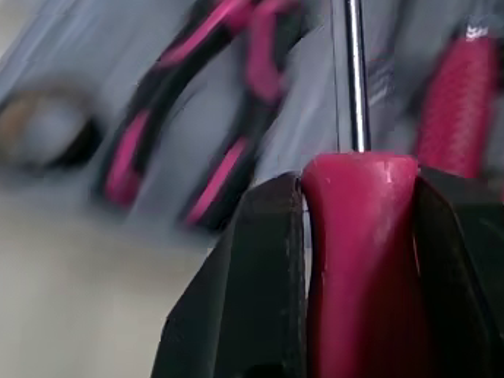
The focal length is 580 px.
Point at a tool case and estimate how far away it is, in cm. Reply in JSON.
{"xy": [104, 3], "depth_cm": 23.7}
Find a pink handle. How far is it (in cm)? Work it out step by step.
Pixel: (462, 94)
Edge pixels: (426, 96), (491, 109)
Size in pixels = sqrt((491 - 426)**2 + (109 - 96)**2) = 66 px
Physical size ~ 2.3 cm
Distance = focal length * physical size / size in pixels = 580 * 2.3 / 66 = 20.2 cm
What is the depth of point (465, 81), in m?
0.20
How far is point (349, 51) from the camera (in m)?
0.10
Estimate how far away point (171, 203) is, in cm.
19.4
